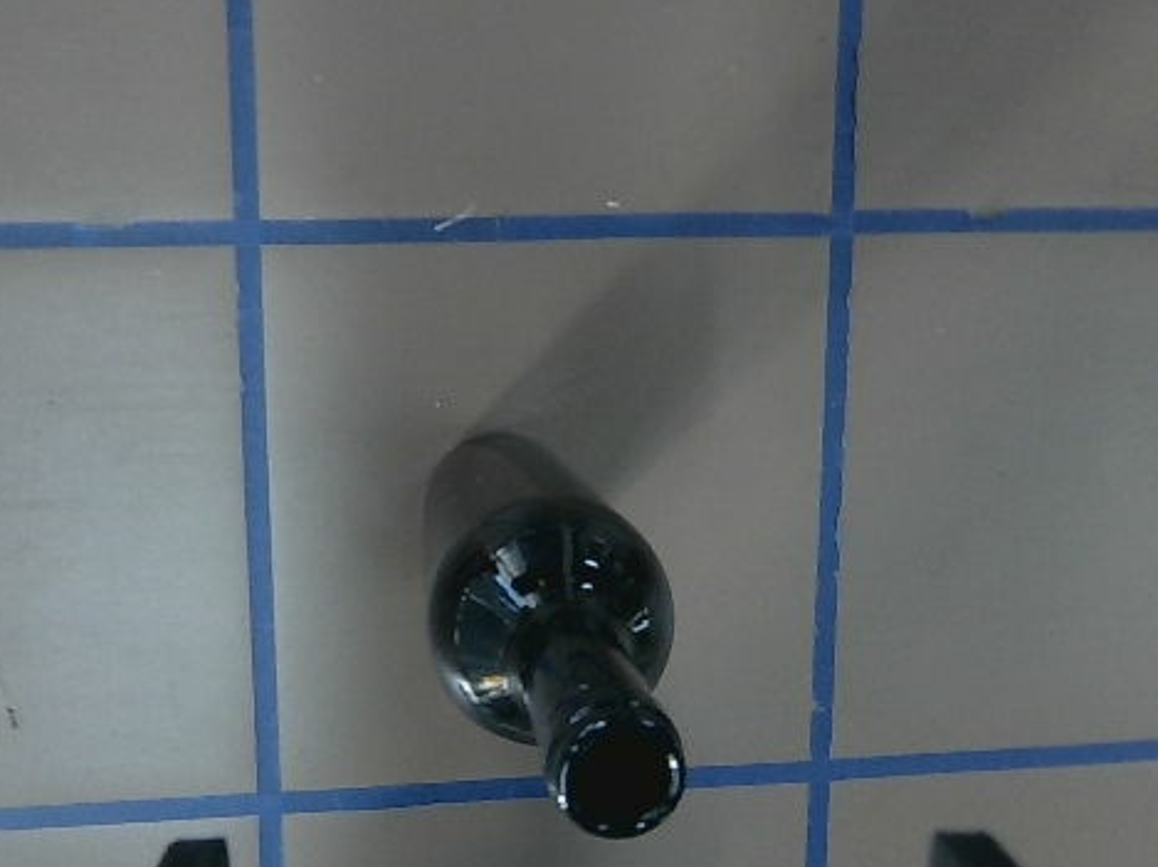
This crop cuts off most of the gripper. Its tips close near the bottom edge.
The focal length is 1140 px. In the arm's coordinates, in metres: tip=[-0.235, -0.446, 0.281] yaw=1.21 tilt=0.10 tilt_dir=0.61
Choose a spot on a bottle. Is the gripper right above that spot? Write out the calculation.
Bottle: pixel (551, 613)
Where the gripper would land: (484, 579)
Gap right in the image ≈ 0.016 m
Gap up in the image ≈ -0.007 m
Image right, in the arm's axes = (cos(yaw), sin(yaw)) = (cos(1.21), sin(1.21)) = (0.353, 0.936)
Image up, in the arm's axes = (-sin(yaw), cos(yaw)) = (-0.936, 0.353)
Move = gap right × image right + gap up × image up = 0.016 × (0.353, 0.936) + (-0.007) × (-0.936, 0.353) = (0.012, 0.013) m
Target = tip + move = (-0.235, -0.446) + (0.012, 0.013) = (-0.223, -0.433) m
Length of the move = √(0.012² + 0.013²) = 0.018 m
Lined up (within 0.02 m)? 0.018 < 0.02, so yes
